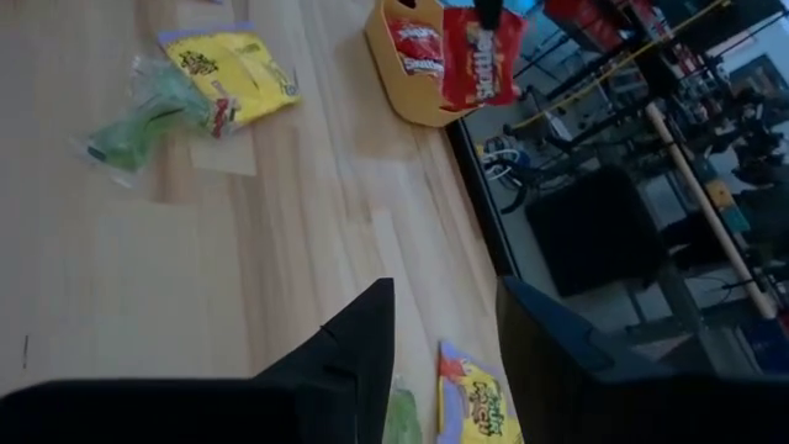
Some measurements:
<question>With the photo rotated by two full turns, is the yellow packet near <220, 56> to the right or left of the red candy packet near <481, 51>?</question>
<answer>left</answer>
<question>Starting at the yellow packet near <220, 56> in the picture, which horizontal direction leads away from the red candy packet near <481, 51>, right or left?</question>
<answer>left</answer>
